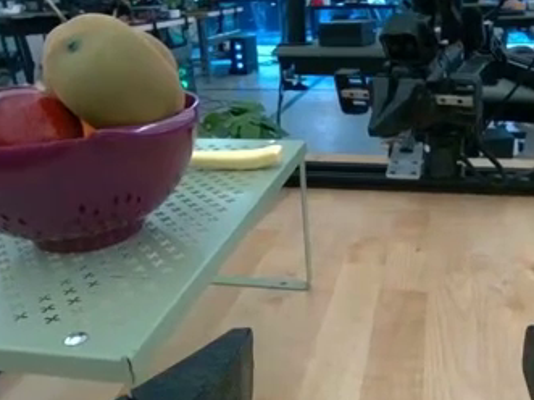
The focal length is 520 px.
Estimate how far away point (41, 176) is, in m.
0.23
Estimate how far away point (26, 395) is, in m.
0.41
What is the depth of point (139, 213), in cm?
27.1
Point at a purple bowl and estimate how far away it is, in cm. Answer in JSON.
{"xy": [66, 192], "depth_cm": 23.6}
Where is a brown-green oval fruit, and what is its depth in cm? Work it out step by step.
Position in the image: (110, 73)
Edge pixels: (44, 70), (176, 70)
Span in pixels = 176 - 44 = 132 px
True span ≈ 5.8 cm
Depth = focal length × true span / span in pixels = 520 × 5.8 / 132 = 22.8 cm
